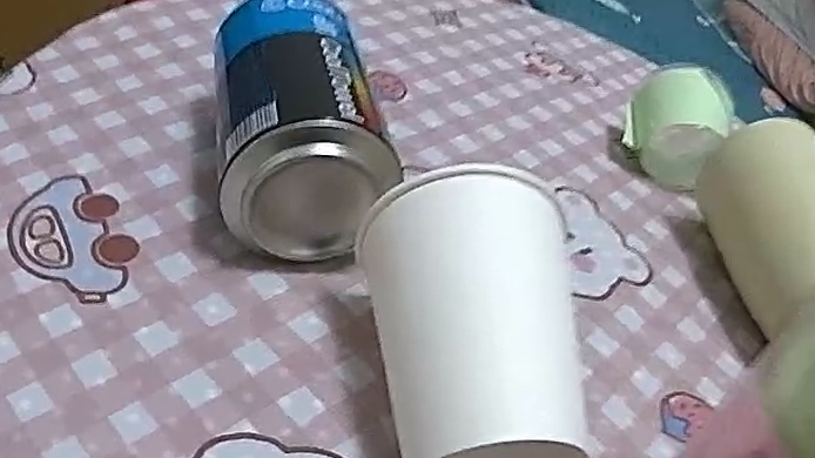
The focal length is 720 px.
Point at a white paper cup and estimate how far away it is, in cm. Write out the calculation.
Pixel: (462, 254)
Edges: (383, 356), (572, 314)
Apparent span = √((572 − 383)² + (356 − 314)²) = 194 px
True span ≈ 5.7 cm
Distance = focal length × true span ÷ apparent span = 720 × 5.7 ÷ 194 = 21.2 cm
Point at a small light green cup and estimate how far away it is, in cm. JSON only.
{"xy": [678, 121], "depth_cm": 33.9}
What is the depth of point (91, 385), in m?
0.219
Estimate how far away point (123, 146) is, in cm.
30.1
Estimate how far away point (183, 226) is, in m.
0.275
